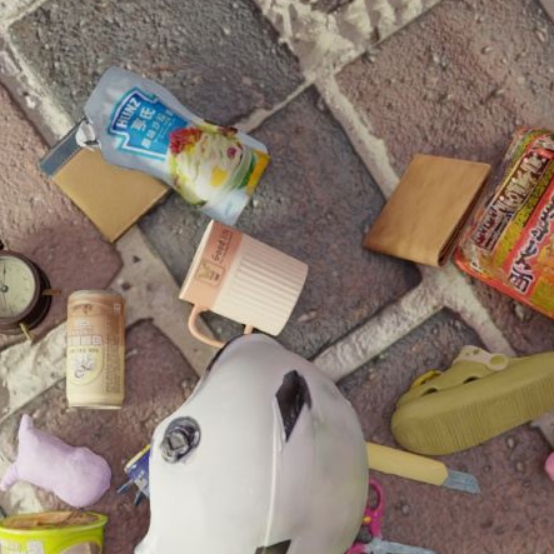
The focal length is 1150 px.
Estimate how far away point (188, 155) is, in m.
1.139
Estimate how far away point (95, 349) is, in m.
1.129
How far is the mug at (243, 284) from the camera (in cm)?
114.4
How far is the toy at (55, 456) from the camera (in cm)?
116.5
